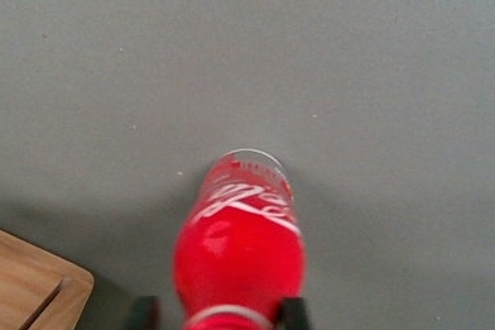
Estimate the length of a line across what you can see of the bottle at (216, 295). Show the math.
Physical size ≈ 3.5 cm
Opposite edges: (178, 294), (283, 297)
Size in the image = sqrt((283 - 178)^2 + (297 - 294)^2) = 105 px
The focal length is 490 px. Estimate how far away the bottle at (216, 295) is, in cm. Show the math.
Distance from the camera = focal length * physical size / size in the image = 490 * 3.5 / 105 = 16.3 cm
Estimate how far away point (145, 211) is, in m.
0.302
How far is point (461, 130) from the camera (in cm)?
29.4
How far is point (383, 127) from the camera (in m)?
0.293
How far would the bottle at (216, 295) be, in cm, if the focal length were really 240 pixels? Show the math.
Distance from the camera = focal length * physical size / size in the image = 240 * 3.5 / 105 = 8.0 cm
